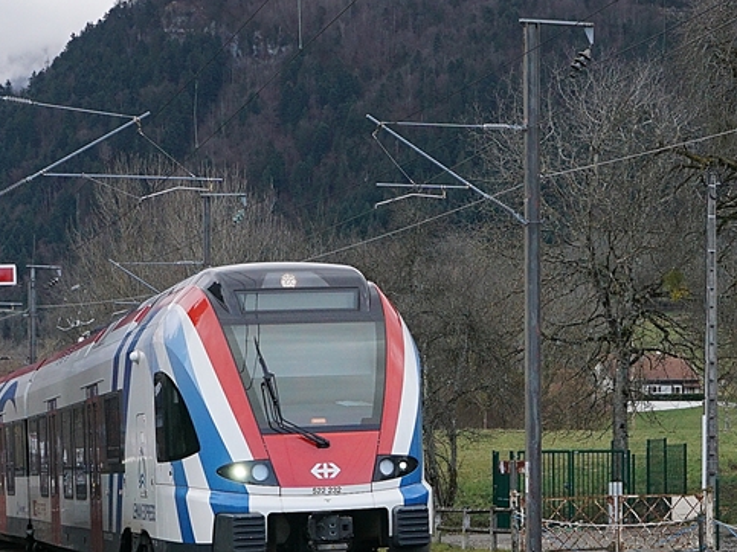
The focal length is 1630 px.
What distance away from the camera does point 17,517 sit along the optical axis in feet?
96.7

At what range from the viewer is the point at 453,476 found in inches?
1853

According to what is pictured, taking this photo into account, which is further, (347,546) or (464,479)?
(464,479)

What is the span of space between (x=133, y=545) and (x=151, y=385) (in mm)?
2643

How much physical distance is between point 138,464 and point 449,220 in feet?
179

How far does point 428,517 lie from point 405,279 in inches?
1370

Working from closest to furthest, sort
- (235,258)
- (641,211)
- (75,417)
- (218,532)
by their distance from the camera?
1. (218,532)
2. (75,417)
3. (641,211)
4. (235,258)

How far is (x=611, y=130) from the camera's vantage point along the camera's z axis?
4567cm

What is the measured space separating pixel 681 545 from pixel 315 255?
27936mm

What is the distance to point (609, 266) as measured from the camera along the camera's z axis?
44.1m

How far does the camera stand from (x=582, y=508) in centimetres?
3533

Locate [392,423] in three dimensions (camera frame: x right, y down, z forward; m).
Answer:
(0.25, 1.50, 16.62)

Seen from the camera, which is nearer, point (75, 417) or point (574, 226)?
point (75, 417)

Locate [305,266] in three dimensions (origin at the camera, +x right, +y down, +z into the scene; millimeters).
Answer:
(-654, -105, 17390)

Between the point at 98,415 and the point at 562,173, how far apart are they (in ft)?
70.6

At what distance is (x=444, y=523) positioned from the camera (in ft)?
123

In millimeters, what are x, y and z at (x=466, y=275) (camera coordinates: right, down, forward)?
(3120, -24, 51792)

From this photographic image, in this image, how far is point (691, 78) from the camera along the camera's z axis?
4619cm

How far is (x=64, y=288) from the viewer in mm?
68088

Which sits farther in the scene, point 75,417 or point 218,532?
point 75,417

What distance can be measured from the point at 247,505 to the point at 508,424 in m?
42.2

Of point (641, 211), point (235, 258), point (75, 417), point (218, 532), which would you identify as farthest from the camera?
point (235, 258)

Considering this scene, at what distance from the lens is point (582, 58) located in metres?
25.2
